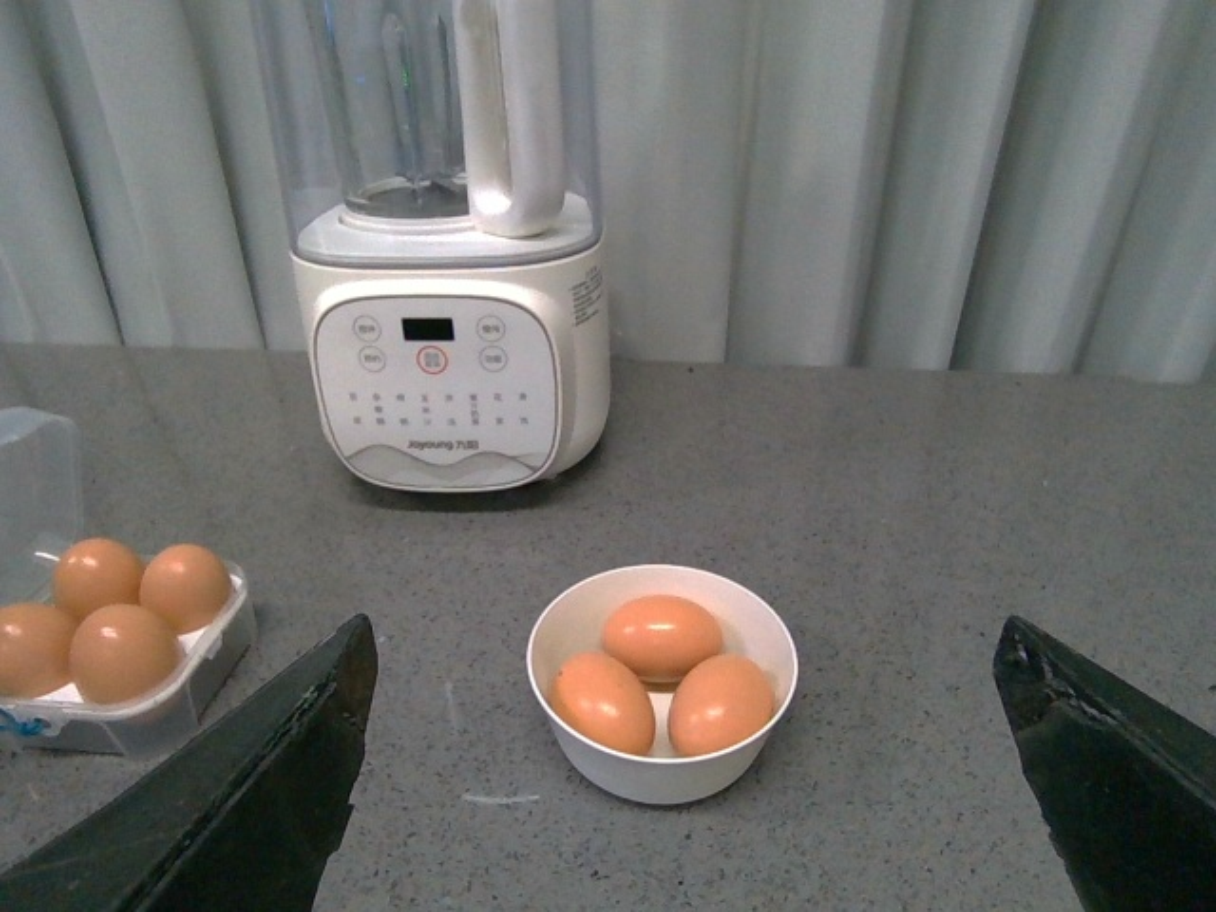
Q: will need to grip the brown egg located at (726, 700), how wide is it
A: I'd estimate 1.9 inches.
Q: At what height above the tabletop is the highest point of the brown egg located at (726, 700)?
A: Its top is 1.7 inches up.
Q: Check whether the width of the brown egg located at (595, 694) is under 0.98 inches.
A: No
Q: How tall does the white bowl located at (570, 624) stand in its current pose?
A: It stands 1.8 inches high.
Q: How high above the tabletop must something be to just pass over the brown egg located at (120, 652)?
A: It reaches 2.3 inches.
